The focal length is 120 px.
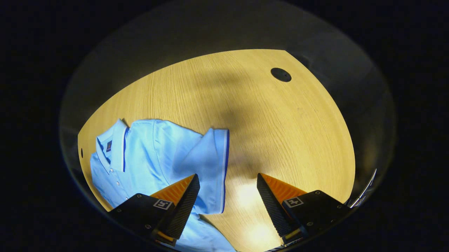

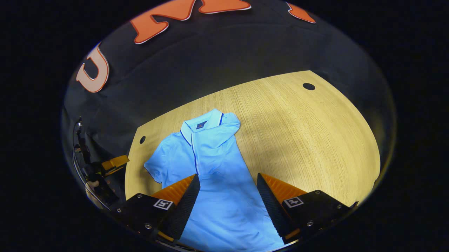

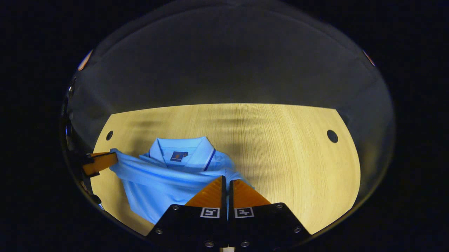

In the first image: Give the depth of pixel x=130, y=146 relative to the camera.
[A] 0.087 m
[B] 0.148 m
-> [B] 0.148 m
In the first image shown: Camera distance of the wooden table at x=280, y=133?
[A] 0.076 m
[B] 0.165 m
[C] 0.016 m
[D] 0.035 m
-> [B] 0.165 m
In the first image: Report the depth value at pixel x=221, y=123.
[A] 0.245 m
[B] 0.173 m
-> [B] 0.173 m
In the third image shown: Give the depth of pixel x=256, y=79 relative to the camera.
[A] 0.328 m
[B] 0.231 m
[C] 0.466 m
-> [B] 0.231 m
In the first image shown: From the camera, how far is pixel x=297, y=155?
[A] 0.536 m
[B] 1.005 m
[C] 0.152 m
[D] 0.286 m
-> [C] 0.152 m
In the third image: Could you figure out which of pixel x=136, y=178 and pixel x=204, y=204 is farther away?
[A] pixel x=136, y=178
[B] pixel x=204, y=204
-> [A] pixel x=136, y=178
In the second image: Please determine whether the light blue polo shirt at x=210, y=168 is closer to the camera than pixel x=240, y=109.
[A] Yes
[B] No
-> [A] Yes
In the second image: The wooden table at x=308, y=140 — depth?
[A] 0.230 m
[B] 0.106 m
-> [A] 0.230 m
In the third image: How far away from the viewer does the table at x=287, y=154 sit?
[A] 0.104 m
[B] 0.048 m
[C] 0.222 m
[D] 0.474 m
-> [C] 0.222 m
